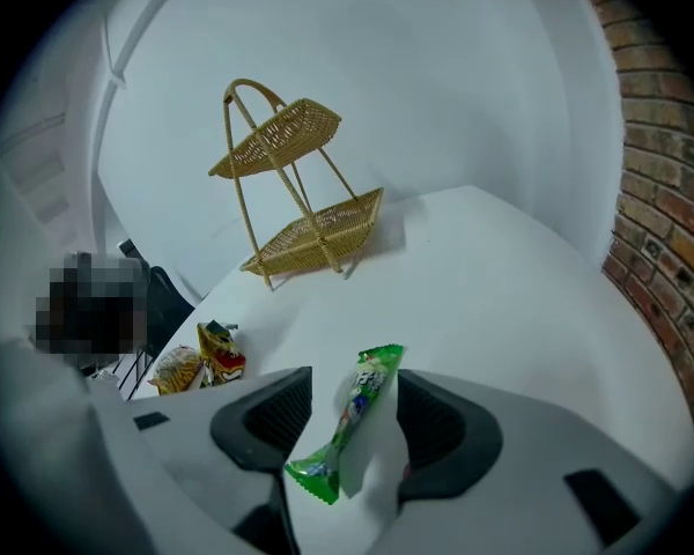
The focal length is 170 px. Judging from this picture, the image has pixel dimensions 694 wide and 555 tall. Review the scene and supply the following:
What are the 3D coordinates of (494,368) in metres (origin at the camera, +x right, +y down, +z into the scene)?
(0.093, 0.058, 0.082)

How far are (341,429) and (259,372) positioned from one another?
11.6cm

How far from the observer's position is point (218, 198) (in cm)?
58.1

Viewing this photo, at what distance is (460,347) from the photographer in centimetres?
10.4

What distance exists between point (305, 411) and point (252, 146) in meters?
0.291

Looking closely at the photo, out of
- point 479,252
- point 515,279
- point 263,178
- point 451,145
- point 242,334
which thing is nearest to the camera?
point 515,279

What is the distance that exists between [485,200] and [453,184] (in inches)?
6.86

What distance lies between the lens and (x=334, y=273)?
25.9 centimetres

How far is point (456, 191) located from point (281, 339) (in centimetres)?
47.5

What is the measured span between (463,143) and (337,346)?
544 mm

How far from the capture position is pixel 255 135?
176mm

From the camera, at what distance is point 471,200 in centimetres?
28.4

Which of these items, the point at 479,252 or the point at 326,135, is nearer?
the point at 479,252

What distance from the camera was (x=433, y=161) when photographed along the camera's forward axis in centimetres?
38.4

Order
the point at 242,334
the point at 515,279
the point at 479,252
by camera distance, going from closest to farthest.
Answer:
1. the point at 515,279
2. the point at 479,252
3. the point at 242,334

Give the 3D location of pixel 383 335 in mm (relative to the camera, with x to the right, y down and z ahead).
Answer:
(30, 49, 140)

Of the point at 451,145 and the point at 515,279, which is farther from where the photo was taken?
the point at 451,145

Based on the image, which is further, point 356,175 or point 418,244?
point 356,175

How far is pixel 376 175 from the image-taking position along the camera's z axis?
44.7 centimetres

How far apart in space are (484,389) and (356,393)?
0.089 m

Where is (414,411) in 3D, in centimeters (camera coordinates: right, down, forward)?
(3.2, 6.4, 6.7)

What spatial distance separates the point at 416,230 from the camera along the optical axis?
0.266m

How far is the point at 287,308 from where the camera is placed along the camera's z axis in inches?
9.26
